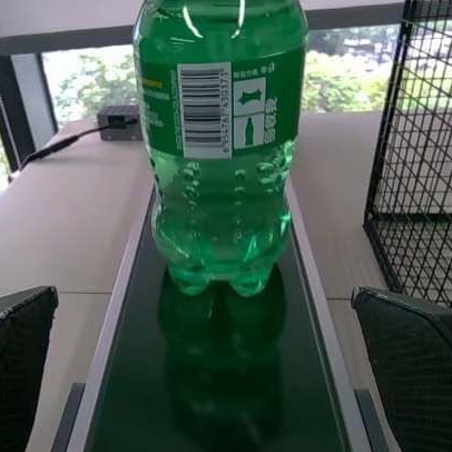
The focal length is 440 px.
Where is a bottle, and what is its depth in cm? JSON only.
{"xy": [218, 61], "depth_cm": 14.1}
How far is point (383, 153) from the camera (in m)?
0.317
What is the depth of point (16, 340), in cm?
7.6
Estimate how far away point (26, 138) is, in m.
0.944
